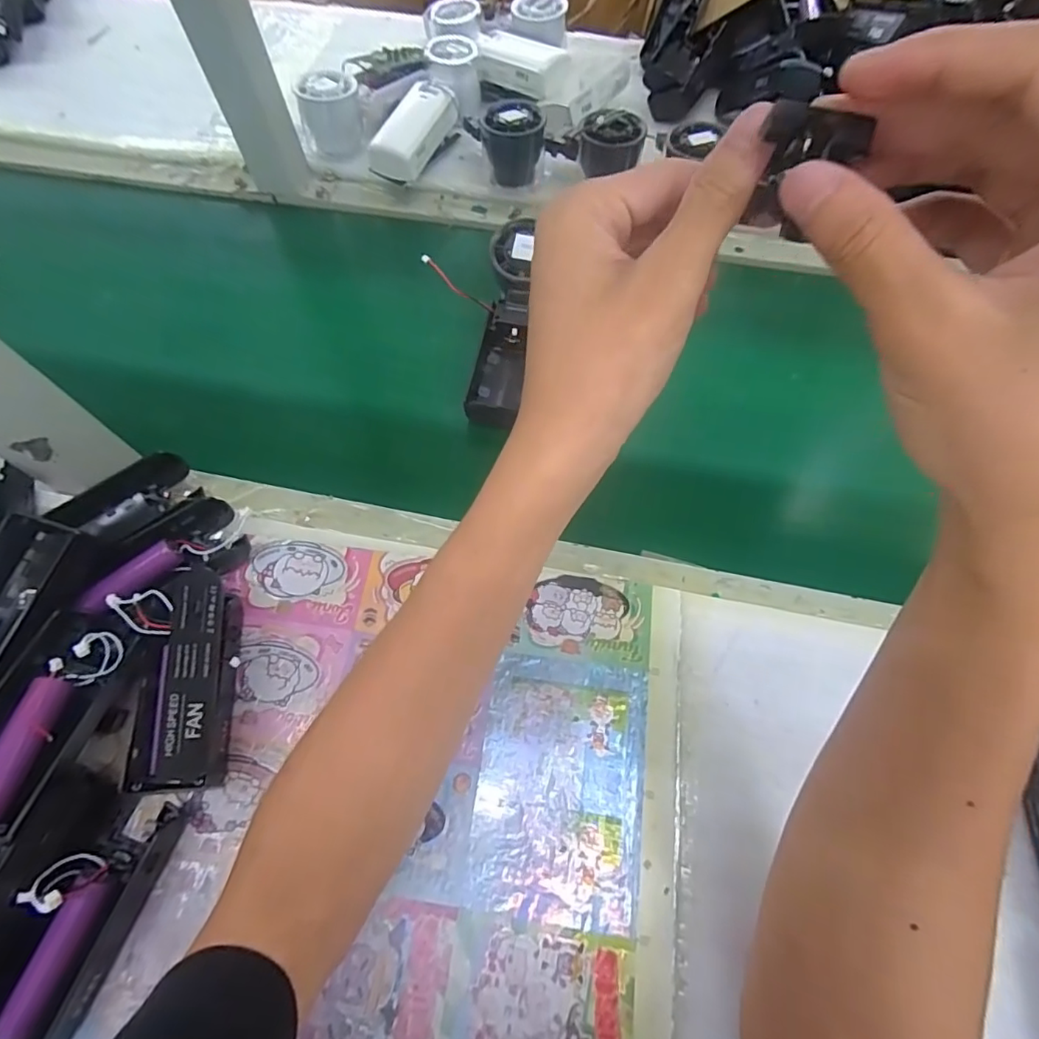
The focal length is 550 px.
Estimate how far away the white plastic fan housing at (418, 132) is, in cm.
52.5
